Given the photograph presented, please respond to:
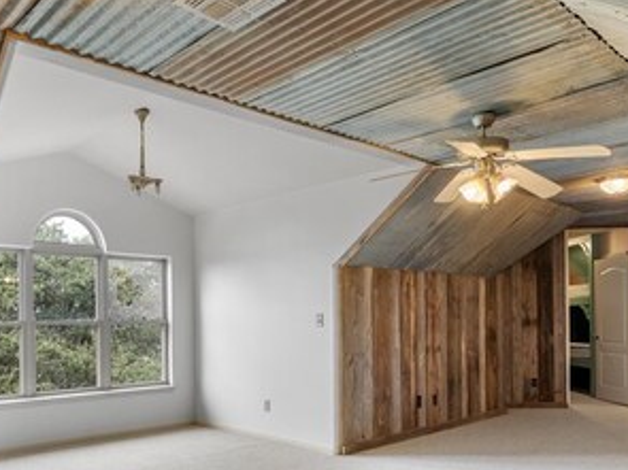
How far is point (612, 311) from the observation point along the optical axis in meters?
9.10

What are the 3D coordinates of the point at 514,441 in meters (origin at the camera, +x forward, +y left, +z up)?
(6.18, -2.07, -2.20)

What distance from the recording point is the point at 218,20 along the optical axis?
245cm

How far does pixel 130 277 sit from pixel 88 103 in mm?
2818

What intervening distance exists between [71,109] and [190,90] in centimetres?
171

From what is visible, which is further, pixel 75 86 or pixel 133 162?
pixel 133 162

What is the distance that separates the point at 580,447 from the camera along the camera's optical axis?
5921mm

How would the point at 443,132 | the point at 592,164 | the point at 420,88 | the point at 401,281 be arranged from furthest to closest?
1. the point at 401,281
2. the point at 592,164
3. the point at 443,132
4. the point at 420,88

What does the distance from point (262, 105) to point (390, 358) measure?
3547 millimetres

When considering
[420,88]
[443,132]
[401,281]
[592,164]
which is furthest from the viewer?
[401,281]

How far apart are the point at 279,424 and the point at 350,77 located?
404cm

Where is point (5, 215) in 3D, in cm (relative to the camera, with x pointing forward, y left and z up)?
(550, 309, 19)

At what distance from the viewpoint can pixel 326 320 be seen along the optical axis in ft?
18.7

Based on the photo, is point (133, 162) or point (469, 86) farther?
point (133, 162)

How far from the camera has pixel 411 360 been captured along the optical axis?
6430 millimetres

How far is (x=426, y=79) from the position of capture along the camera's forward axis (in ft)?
10.7

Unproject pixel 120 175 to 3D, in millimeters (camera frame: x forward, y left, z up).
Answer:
(6411, 2200, 647)

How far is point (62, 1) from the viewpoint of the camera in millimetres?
2213

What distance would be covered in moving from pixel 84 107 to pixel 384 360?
12.3 ft

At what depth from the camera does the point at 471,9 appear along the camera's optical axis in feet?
8.45

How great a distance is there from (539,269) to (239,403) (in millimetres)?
4872

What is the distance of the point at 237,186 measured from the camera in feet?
20.3
